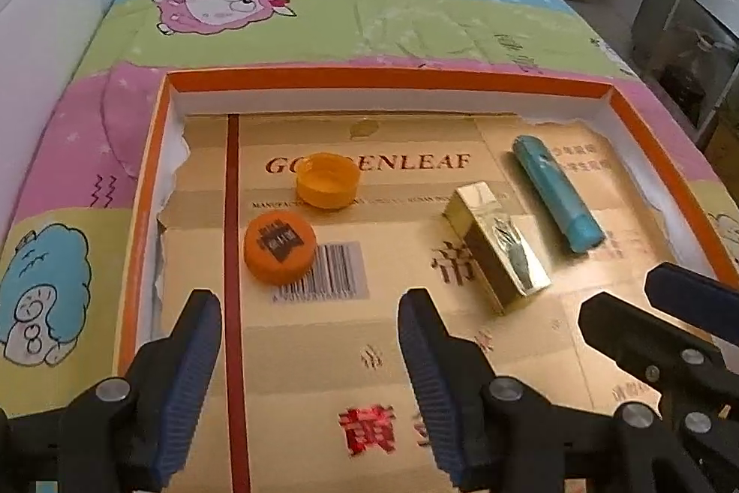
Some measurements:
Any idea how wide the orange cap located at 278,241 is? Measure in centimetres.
2.9 centimetres
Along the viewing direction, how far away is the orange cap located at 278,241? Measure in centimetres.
18.5 centimetres
